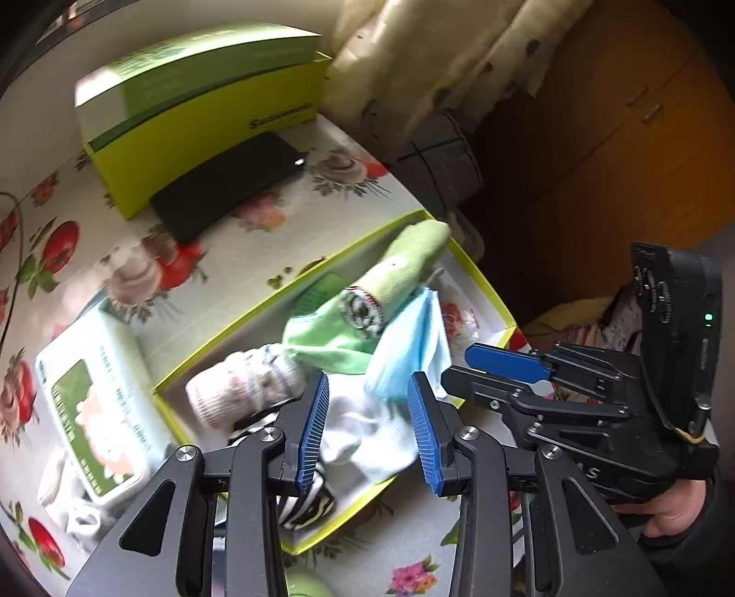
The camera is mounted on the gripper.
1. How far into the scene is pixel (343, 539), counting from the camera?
Seen from the camera, pixel (343, 539) lies at a depth of 177 mm.
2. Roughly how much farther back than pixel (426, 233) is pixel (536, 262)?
In this image, pixel (536, 262) is behind pixel (426, 233) by roughly 633 mm.
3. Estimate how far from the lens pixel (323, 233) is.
The distance between the lens and pixel (323, 233) is 261 mm.
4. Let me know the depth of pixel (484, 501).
Judging by eye, pixel (484, 501) is 52 mm from the camera.
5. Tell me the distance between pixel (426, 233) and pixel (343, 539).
As the crow flies, pixel (426, 233) to pixel (343, 539) is 270 mm.
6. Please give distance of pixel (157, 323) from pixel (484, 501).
Between pixel (157, 323) and pixel (484, 501), the distance is 246 mm.
